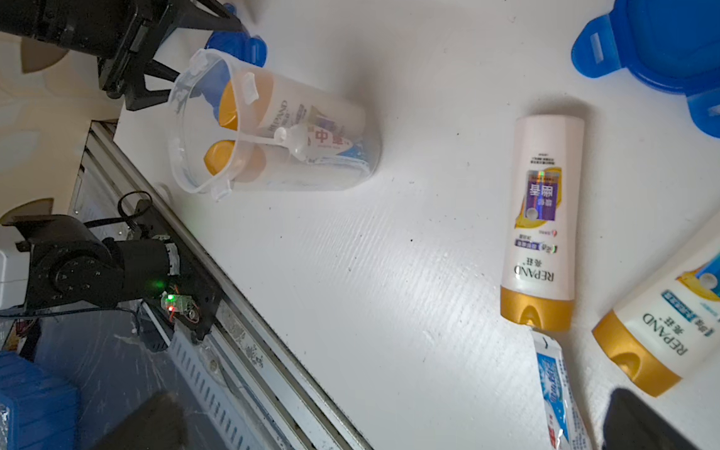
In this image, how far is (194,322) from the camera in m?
0.478

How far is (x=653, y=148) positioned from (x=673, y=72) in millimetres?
39

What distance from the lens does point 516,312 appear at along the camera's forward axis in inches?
9.98

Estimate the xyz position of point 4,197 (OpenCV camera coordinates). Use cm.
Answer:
(-53.0, -4.4, 66.6)

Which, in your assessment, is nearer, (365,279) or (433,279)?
(433,279)

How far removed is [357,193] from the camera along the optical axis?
0.352 metres

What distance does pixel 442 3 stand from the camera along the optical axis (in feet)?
0.977

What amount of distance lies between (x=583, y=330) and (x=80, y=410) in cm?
71.5

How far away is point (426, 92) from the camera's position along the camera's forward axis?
0.308 m

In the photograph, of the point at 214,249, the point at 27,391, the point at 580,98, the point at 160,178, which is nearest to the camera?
the point at 580,98

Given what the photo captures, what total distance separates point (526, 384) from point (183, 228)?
0.405m

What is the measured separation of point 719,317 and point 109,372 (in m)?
0.677

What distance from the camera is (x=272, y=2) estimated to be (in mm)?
409

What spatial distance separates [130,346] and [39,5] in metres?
0.393

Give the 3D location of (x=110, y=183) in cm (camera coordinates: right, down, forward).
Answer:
(-35.7, -5.9, 63.0)

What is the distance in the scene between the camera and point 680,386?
225 mm

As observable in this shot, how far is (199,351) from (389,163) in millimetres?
301

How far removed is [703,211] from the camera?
0.700 feet

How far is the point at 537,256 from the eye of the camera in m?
0.242

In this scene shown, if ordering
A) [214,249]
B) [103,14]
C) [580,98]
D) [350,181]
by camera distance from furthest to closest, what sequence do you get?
[214,249]
[103,14]
[350,181]
[580,98]

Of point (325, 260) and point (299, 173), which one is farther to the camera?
point (325, 260)

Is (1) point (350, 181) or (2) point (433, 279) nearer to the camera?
(2) point (433, 279)

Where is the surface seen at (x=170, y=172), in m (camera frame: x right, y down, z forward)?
(-0.230, -0.063, 0.527)
